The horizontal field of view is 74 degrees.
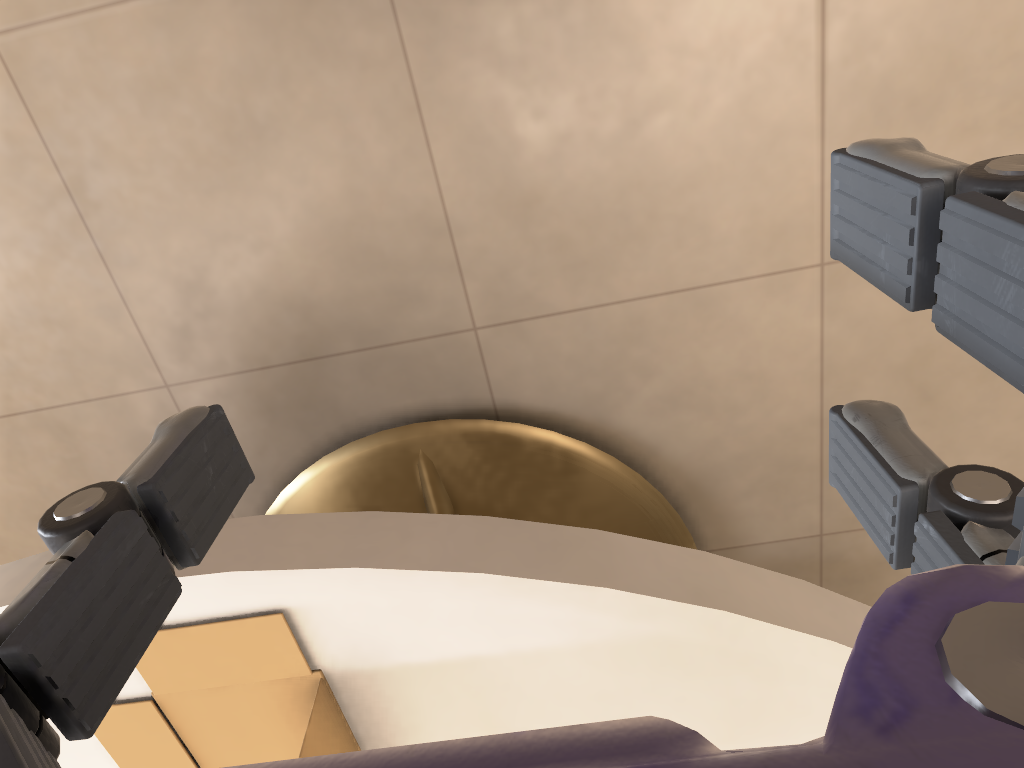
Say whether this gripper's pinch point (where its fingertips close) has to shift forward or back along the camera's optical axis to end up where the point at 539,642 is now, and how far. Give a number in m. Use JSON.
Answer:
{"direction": "forward", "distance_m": 0.317}

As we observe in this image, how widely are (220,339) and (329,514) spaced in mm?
862

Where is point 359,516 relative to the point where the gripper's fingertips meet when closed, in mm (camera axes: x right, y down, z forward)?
(-111, 94, 344)

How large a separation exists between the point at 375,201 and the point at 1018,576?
1152mm

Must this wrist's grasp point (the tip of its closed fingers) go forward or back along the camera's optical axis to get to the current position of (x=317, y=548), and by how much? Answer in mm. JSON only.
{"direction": "forward", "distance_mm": 317}

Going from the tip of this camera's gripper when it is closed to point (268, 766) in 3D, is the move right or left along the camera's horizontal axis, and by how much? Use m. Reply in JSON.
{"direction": "left", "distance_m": 0.017}

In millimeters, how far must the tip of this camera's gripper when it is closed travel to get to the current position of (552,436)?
1136

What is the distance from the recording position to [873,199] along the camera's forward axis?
4.34 inches

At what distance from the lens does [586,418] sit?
130.4 centimetres

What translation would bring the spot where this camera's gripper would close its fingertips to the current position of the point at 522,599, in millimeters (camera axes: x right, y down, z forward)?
(5, 140, 302)

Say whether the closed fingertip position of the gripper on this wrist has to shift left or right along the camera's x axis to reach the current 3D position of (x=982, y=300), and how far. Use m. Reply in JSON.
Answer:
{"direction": "right", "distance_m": 0.058}

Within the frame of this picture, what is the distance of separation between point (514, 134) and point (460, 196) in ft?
0.43

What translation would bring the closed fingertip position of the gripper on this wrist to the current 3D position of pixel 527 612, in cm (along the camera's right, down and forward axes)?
(0.9, 15.0, 30.4)

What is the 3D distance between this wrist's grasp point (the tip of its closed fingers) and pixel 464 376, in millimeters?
1123

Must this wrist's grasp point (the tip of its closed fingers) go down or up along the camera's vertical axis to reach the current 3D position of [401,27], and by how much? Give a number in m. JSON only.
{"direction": "up", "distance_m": 0.522}

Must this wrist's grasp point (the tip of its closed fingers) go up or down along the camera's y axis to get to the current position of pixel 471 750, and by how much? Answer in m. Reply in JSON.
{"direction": "down", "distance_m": 0.021}

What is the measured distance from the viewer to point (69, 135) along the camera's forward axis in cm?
107.8

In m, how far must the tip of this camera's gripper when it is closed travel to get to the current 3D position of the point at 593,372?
1.12

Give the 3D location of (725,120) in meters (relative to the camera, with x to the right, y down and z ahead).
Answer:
(0.328, -0.404, 1.049)

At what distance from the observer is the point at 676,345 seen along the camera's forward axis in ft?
4.03
